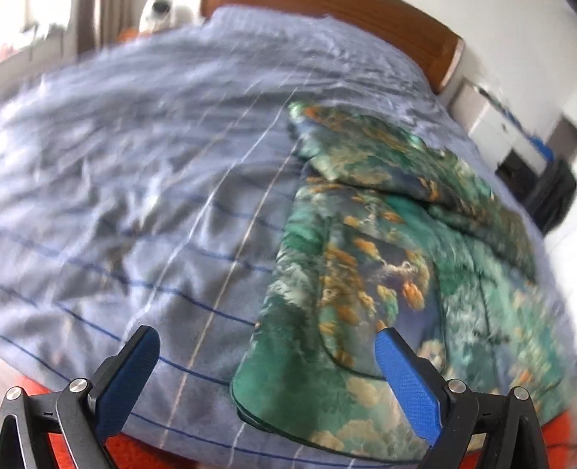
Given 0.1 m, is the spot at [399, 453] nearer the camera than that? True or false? False.
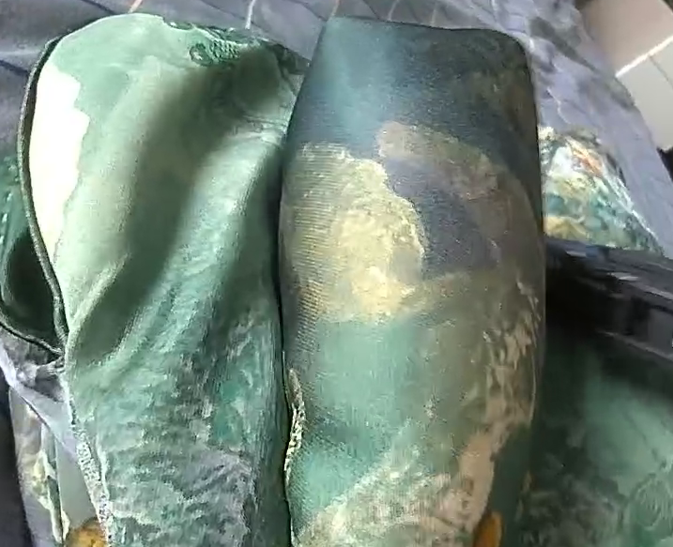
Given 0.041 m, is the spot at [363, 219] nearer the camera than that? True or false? False.
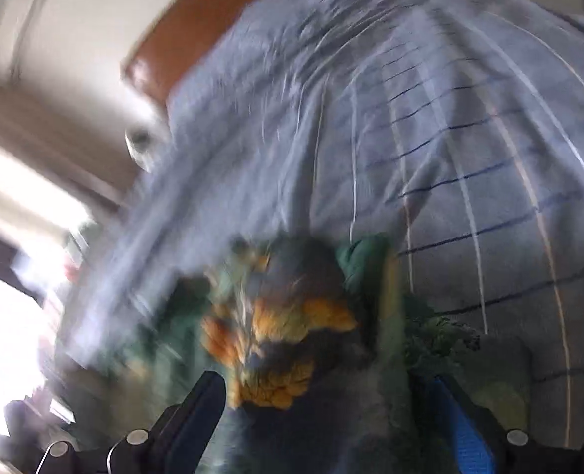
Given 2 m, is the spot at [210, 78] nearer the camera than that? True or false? True.
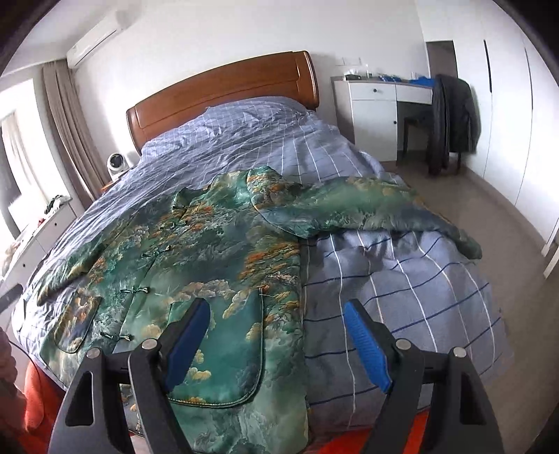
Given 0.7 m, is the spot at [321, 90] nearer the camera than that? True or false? False.
